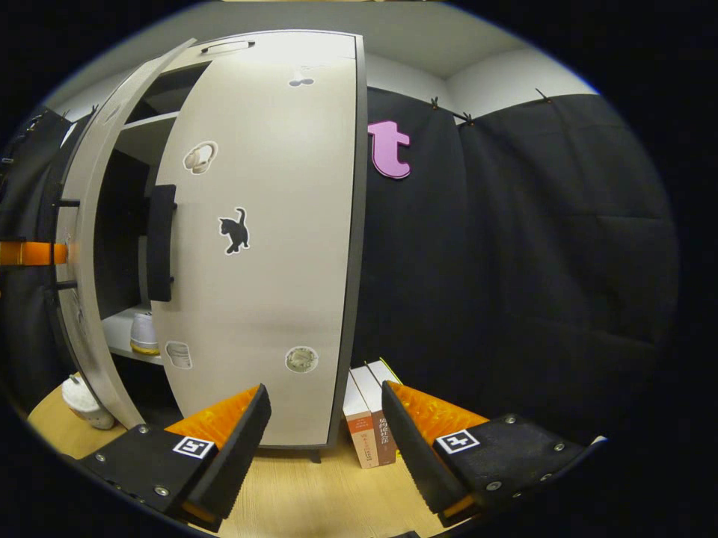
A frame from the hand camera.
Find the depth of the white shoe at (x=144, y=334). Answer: 23.3 cm.
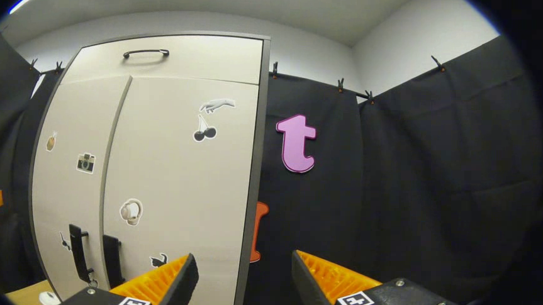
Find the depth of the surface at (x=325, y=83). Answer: 110.9 cm.
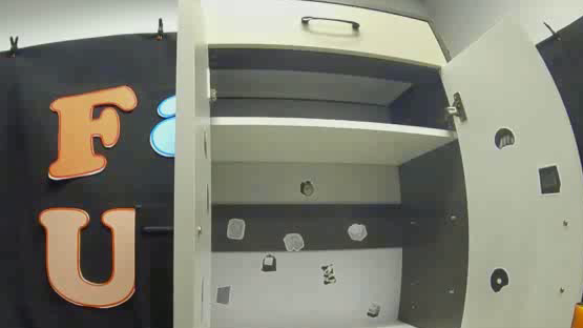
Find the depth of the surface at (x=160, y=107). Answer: 96.1 cm.
